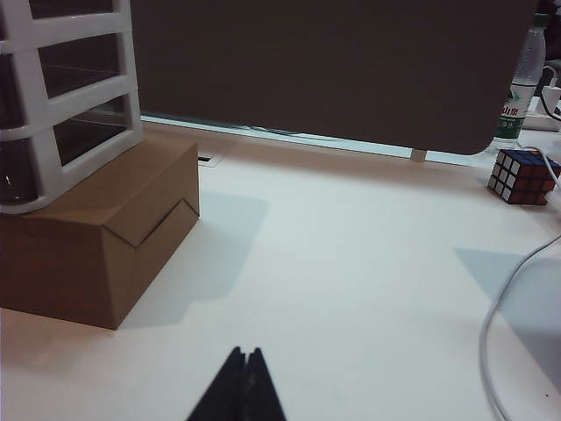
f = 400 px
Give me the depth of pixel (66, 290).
From where the picture was taken, pixel (66, 290) is about 0.290 m away.
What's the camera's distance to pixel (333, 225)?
In camera coordinates, pixel (333, 225) has a depth of 0.465 m.
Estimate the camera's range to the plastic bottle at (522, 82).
Relative to the camera, the plastic bottle at (522, 82) sits at a depth of 0.697 m.
